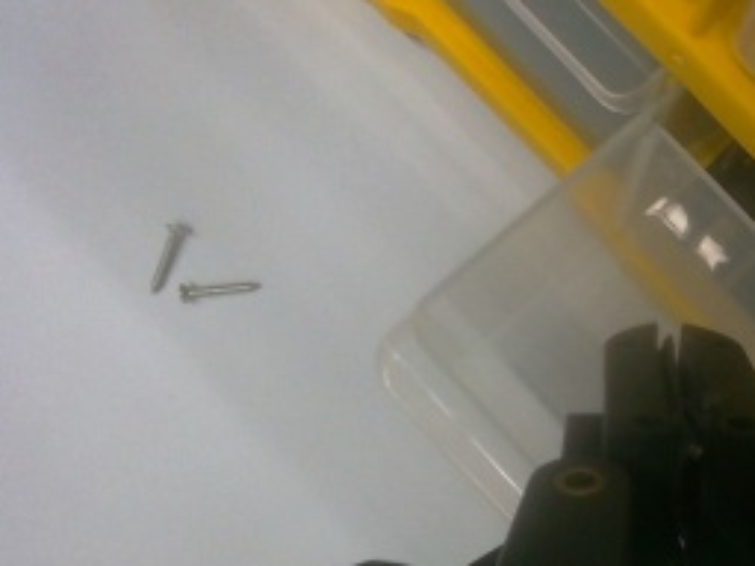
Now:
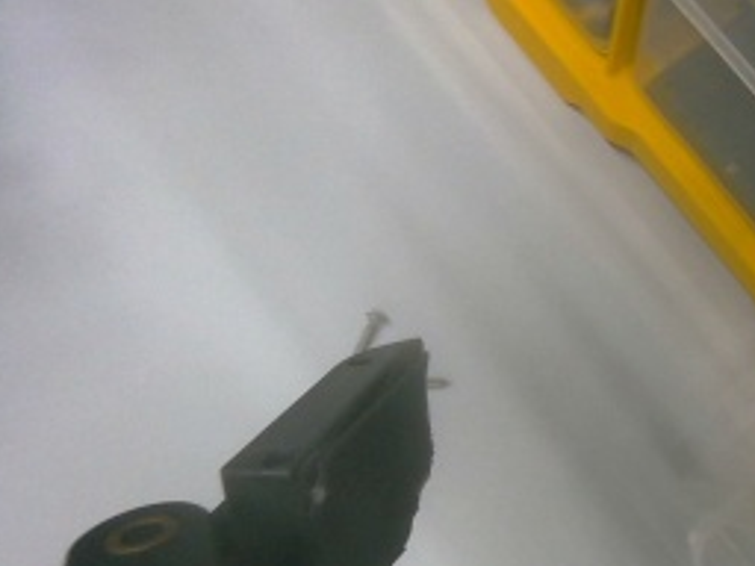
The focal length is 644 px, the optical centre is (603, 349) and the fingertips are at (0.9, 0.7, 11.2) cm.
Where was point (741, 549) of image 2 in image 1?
[410, 363]
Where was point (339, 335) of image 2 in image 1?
[144, 249]
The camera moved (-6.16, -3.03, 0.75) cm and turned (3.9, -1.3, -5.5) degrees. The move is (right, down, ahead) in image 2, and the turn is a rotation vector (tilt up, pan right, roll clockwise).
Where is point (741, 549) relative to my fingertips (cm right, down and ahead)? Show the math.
Same point in image 1: (410, 363)
Lens distortion: small
With the camera's turn undone = (410, 363) rotated by (-3.9, 1.3, 5.5) degrees = (423, 389)
Parallax in x = 423 - 741 = -318 px
Pixels from centre = 423 - 603 = -180 px
Depth = (focal length * move right - pixels from centre * move ahead) / parallax = (644 * (-6.16) - (-180) * 0.75) / (-318) = (-3967.04 - (-135)) / (-318) = -3832.04 / (-318) = 12.1 cm
Right of the camera = (x - centre x) * depth / focal length = (741 - 603) * 12.1 / 644 = 2.6 cm
Down from the camera = (y - centre y) * depth / focal length = (549 - 349) * 12.1 / 644 = 3.8 cm
Offset = (right, down, depth) - fingertips = (2.6, 3.8, 12.1) - (0.9, 0.7, 11.2) = (1.7, 3.1, 0.9) cm
Between the fingers? no
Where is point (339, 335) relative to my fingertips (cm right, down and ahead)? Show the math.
Same point in image 1: (144, 249)
Lens distortion: small
With the camera's turn undone = (144, 249) rotated by (-3.9, 1.3, 5.5) degrees = (179, 253)
Parallax in x = 179 - 339 = -160 px
Pixels from centre = 179 - 603 = -424 px
Depth = (focal length * move right - pixels from centre * move ahead) / parallax = (644 * (-6.16) - (-424) * 0.75) / (-160) = (-3967.04 - (-318)) / (-160) = -3649.04 / (-160) = 22.8 cm
Right of the camera = (x - centre x) * depth / focal length = (339 - 603) * 22.8 / 644 = -9.3 cm
Down from the camera = (y - centre y) * depth / focal length = (335 - 349) * 22.8 / 644 = -0.5 cm
Offset = (right, down, depth) - fingertips = (-9.3, -0.5, 22.8) - (0.9, 0.7, 11.2) = (-10.2, -1.2, 11.6) cm
Between the fingers? no
